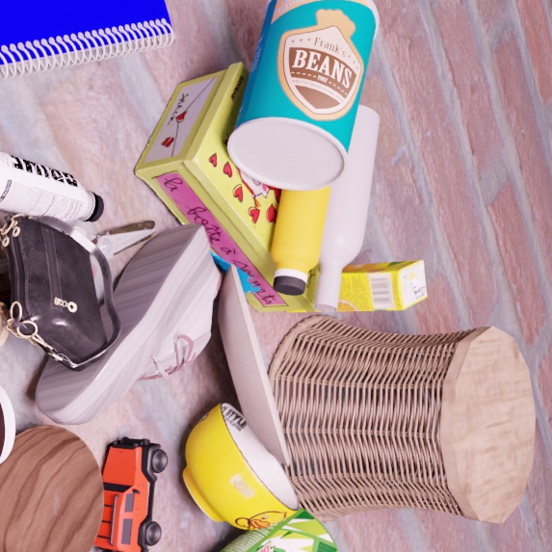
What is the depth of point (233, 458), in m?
0.76
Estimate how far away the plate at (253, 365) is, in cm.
80.3
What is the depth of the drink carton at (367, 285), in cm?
90.3
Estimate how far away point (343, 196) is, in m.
0.81
